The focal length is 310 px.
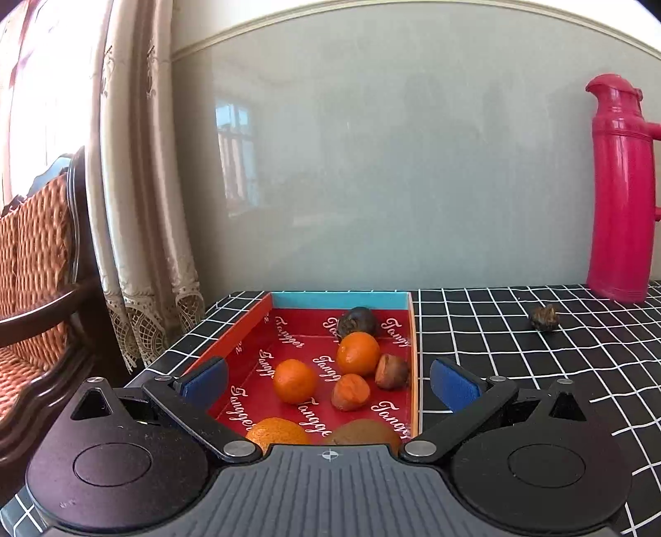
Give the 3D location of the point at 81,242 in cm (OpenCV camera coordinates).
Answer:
(-56.1, -9.7, 52.1)

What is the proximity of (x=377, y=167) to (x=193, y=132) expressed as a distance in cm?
39.1

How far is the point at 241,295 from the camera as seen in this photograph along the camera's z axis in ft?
1.806

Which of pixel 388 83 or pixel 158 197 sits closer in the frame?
pixel 388 83

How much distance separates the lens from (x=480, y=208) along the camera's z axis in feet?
1.564

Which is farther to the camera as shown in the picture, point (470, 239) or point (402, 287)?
point (402, 287)

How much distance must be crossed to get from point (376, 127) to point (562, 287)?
0.435 m

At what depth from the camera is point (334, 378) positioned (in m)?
0.294

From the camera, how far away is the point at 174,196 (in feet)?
1.699

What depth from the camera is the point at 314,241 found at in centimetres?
56.4

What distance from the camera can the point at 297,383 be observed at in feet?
0.815

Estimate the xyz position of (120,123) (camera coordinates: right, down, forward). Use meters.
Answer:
(-0.391, -0.301, 0.414)

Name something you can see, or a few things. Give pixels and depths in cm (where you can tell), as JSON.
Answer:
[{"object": "box", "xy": [403, 343]}, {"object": "curtain", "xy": [144, 186], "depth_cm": 49.6}]

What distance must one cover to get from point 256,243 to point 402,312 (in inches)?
14.02

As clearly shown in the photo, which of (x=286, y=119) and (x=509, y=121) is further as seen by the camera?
(x=286, y=119)

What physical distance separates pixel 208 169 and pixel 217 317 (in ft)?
1.034

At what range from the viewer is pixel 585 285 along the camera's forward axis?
42.7 centimetres

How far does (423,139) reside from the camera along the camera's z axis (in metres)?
0.464
